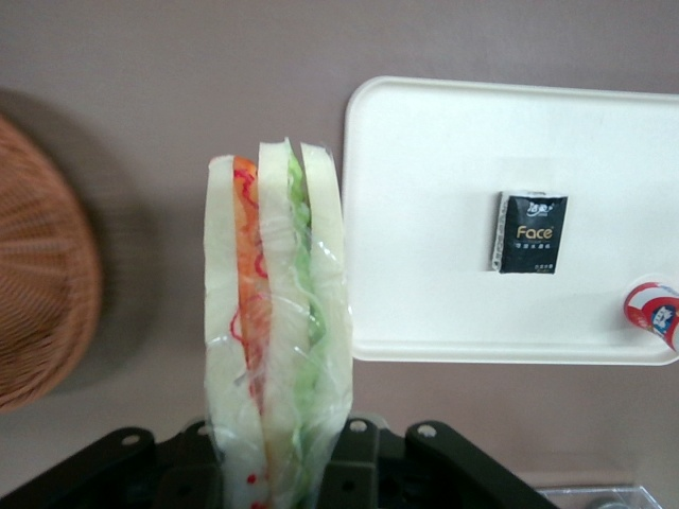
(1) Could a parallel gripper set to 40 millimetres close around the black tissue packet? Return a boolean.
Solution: False
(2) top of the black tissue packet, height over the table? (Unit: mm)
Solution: 30
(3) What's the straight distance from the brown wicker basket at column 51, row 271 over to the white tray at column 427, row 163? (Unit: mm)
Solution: 353
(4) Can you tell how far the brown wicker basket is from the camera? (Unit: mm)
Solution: 370
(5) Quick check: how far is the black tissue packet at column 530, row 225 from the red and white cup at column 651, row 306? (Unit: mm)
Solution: 153
